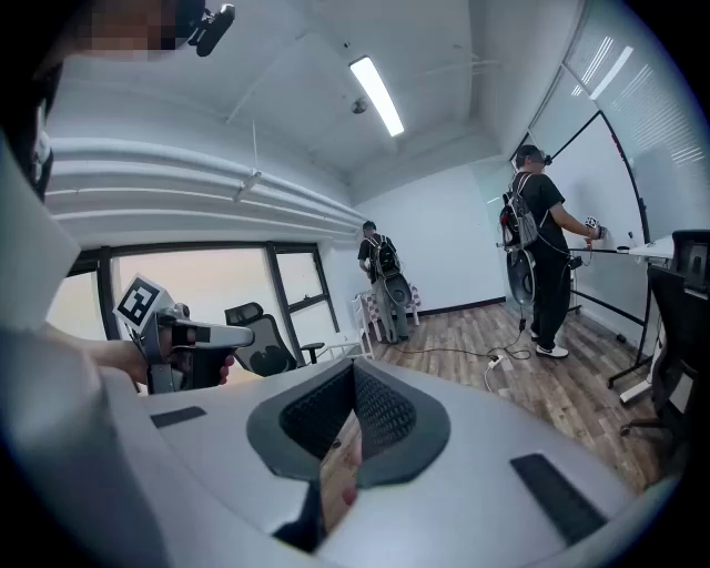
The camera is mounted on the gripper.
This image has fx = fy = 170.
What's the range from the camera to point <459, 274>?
261.9 cm
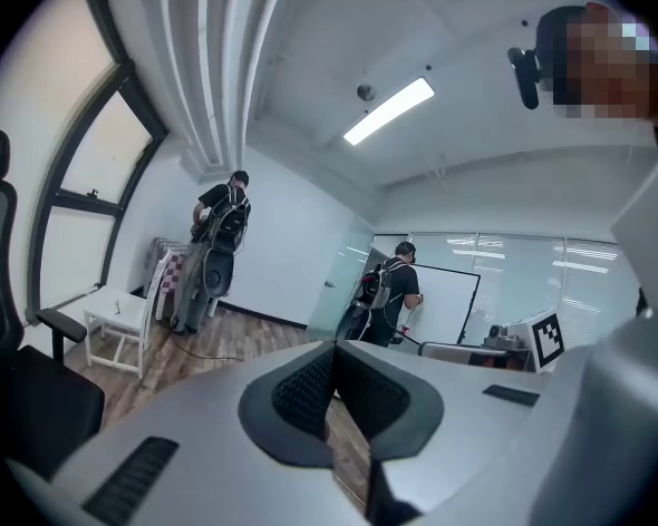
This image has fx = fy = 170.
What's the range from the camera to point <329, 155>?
287.8 cm
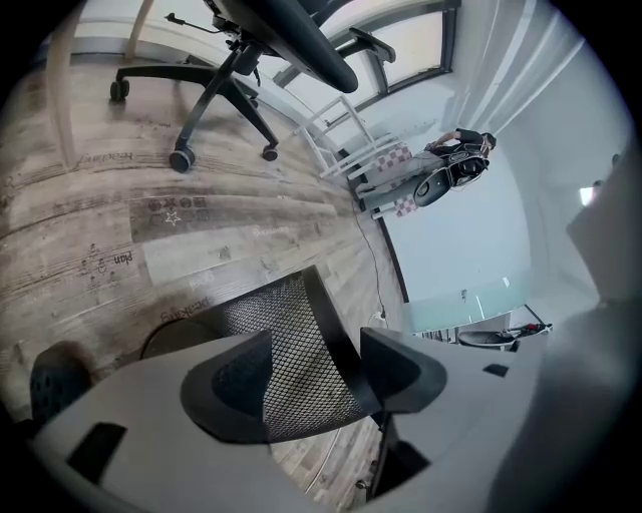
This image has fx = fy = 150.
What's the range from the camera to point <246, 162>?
48.5 cm
